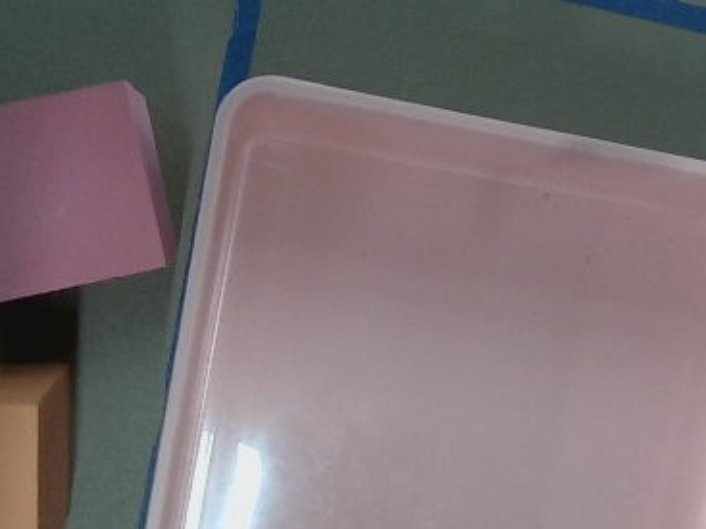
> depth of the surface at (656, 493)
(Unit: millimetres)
375 millimetres
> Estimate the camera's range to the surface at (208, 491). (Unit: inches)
13.8 inches
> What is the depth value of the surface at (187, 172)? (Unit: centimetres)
33.7 centimetres
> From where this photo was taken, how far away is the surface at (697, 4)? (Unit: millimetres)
358 millimetres
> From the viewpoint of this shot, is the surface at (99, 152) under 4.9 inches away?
no
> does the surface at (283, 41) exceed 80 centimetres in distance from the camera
no
